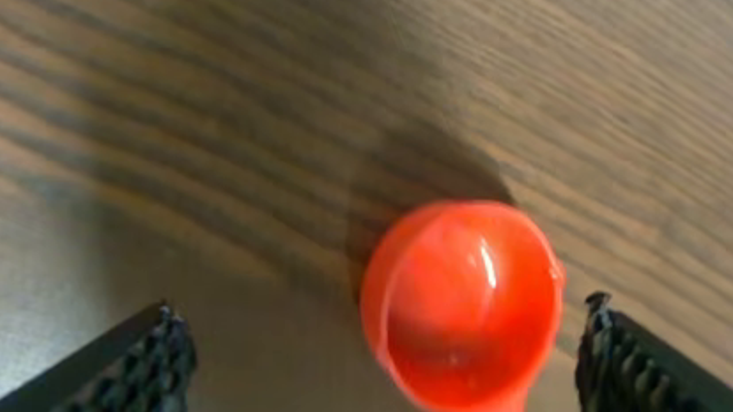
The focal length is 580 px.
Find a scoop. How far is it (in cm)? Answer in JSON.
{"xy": [462, 282], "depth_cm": 20.1}
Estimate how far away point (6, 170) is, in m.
0.16
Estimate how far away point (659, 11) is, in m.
0.27
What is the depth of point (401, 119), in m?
0.21
